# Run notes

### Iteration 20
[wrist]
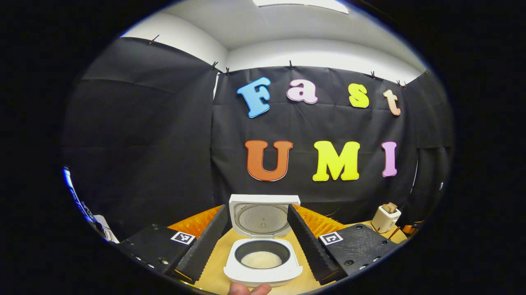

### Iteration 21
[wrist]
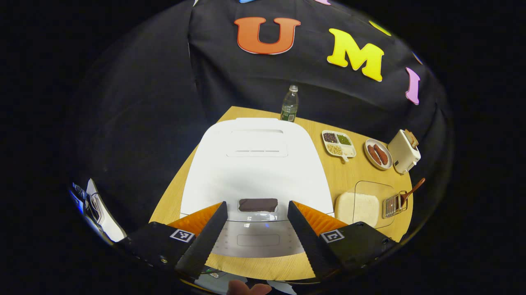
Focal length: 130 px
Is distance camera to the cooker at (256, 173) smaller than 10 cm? Nope
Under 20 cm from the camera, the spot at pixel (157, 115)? Nope
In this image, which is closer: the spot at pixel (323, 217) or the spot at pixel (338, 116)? The spot at pixel (323, 217)
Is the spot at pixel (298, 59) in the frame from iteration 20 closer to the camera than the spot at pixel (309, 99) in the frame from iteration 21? Nope
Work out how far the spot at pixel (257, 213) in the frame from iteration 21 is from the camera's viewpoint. ~15.2 cm
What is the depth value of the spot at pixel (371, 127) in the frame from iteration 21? ~58.2 cm
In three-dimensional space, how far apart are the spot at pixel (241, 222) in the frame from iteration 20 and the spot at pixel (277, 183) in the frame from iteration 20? ~46.1 cm
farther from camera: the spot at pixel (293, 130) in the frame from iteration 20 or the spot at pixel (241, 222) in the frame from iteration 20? The spot at pixel (293, 130) in the frame from iteration 20
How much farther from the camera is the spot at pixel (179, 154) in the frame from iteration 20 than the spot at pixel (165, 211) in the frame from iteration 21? 42.3 cm
